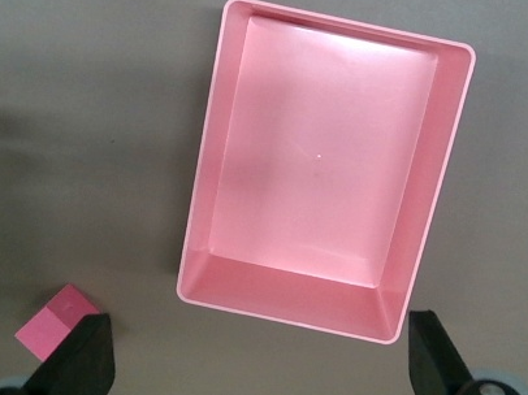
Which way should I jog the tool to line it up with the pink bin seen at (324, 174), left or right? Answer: right
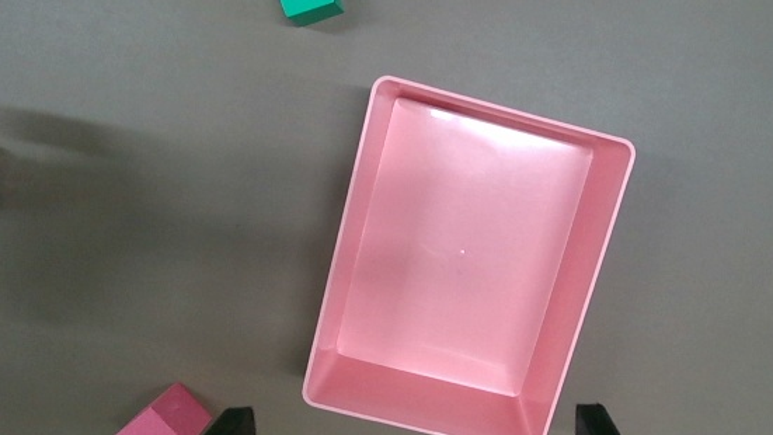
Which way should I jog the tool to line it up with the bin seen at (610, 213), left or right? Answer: right
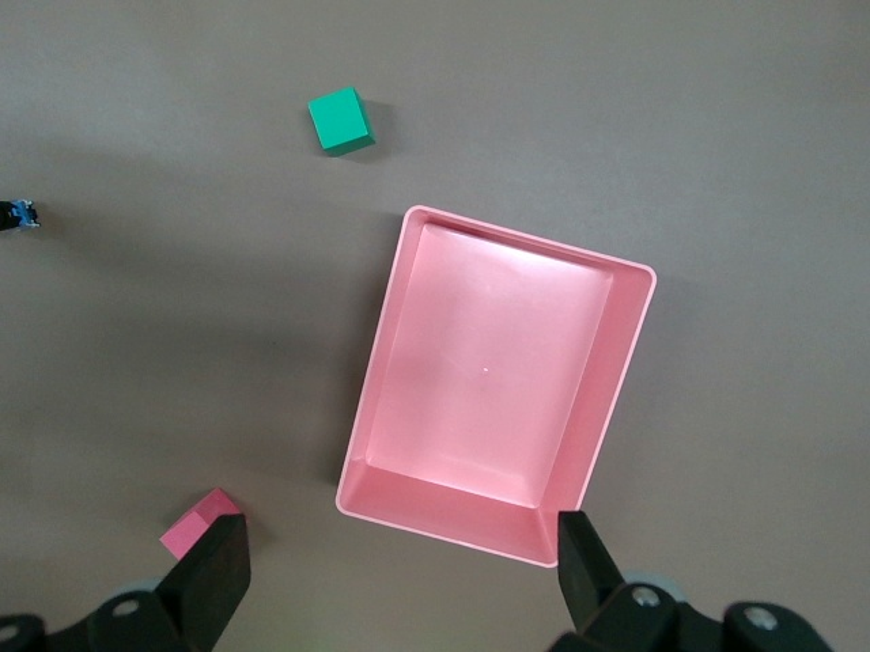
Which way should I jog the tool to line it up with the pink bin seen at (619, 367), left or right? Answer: right
